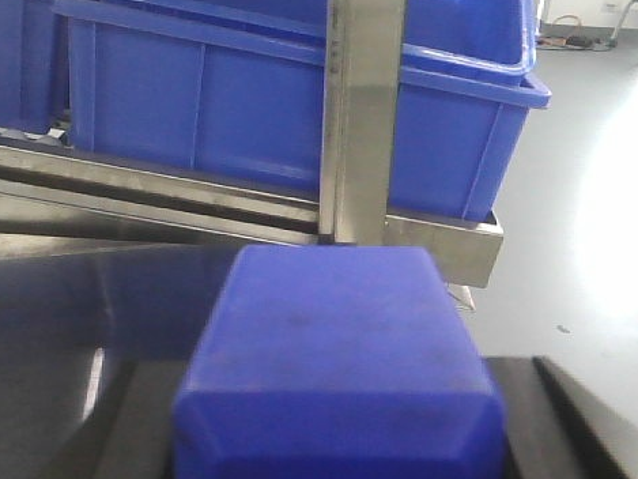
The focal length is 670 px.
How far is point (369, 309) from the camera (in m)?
0.102
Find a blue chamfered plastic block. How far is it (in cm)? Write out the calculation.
Position in the image: (339, 407)
Endpoints: (174, 408), (502, 408)
Span in pixels = 502 − 174 = 328 px
True span ≈ 3.9 cm
Depth = focal length × true span / span in pixels = 670 × 3.9 / 328 = 8.0 cm
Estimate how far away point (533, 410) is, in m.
0.097
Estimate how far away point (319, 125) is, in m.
0.673
